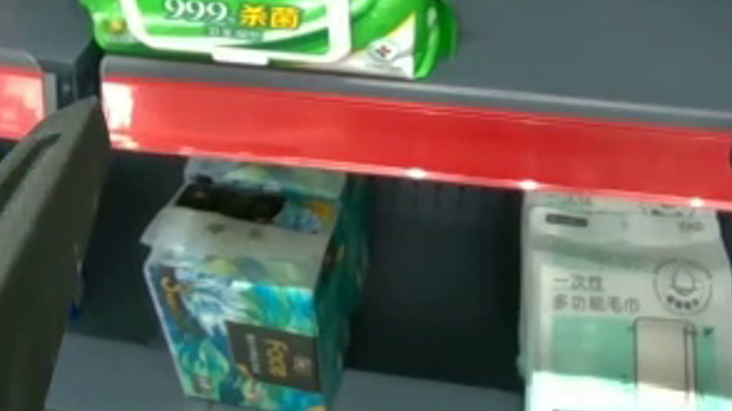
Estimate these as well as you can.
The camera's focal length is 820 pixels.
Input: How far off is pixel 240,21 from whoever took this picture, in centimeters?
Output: Approximately 38.7 centimeters.
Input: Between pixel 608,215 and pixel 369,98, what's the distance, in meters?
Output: Approximately 0.405 meters.
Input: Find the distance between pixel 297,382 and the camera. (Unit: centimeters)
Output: Approximately 65.6 centimeters.
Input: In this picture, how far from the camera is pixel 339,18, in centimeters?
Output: Approximately 38.0 centimeters.
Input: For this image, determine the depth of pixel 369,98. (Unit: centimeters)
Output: Approximately 41.1 centimeters.
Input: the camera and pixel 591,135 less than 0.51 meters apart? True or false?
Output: True.
